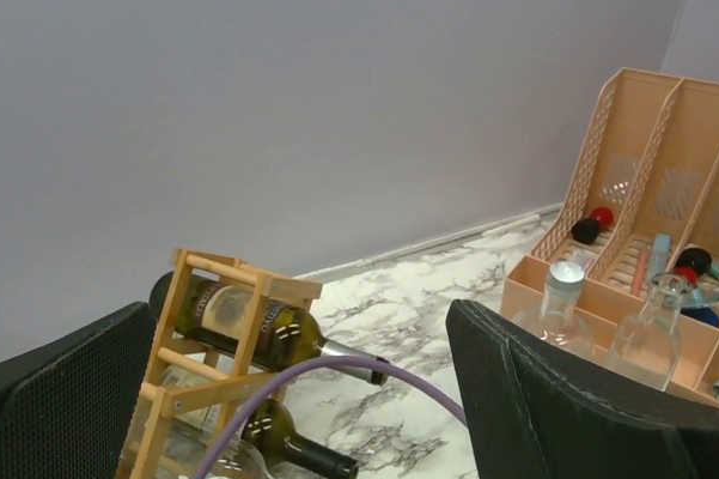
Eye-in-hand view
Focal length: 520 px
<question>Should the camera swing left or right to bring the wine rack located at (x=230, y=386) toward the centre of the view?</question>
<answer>Left</answer>
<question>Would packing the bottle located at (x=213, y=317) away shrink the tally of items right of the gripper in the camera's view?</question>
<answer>No</answer>
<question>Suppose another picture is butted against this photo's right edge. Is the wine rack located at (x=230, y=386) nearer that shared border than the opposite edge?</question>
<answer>No</answer>
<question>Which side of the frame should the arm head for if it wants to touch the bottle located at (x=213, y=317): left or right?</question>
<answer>Left</answer>
